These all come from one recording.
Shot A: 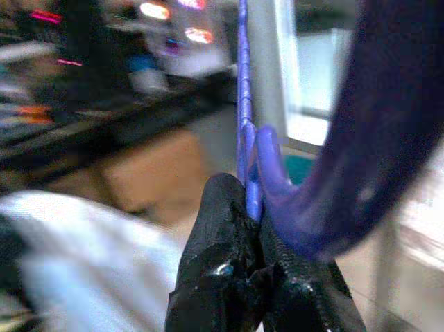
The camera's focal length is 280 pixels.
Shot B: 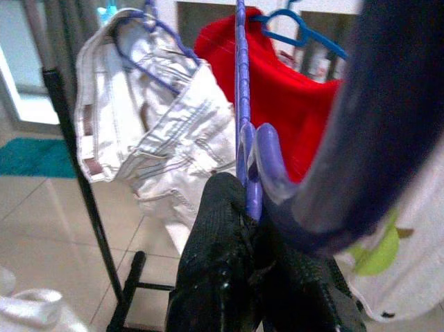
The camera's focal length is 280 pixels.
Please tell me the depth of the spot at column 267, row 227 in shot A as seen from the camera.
0.069 m
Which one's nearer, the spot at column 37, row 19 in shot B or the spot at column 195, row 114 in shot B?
the spot at column 195, row 114 in shot B
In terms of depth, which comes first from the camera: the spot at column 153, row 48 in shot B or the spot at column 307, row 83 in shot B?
the spot at column 307, row 83 in shot B
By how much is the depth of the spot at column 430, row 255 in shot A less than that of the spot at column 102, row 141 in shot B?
0.086 m
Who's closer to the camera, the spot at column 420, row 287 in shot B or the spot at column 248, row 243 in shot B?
the spot at column 248, row 243 in shot B
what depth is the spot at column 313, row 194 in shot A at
0.065 m
